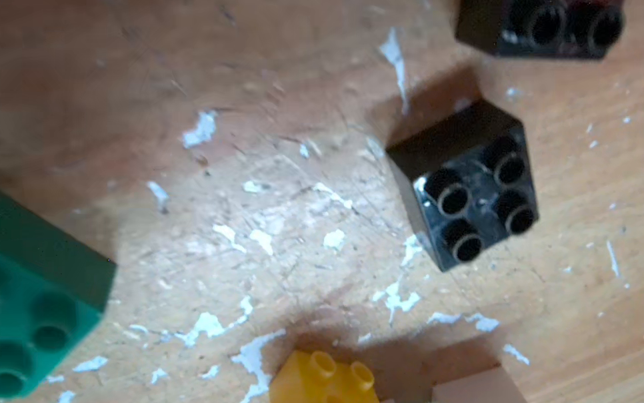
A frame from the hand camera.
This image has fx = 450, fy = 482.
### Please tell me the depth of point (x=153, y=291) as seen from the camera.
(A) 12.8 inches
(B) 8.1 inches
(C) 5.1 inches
C

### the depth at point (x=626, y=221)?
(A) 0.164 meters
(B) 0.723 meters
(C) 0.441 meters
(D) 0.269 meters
A

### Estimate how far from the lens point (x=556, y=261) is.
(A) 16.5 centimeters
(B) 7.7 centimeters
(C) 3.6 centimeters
A

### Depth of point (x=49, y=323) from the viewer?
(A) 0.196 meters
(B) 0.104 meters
B

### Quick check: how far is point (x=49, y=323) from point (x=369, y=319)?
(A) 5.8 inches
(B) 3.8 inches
B

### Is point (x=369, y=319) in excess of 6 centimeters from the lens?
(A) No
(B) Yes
B

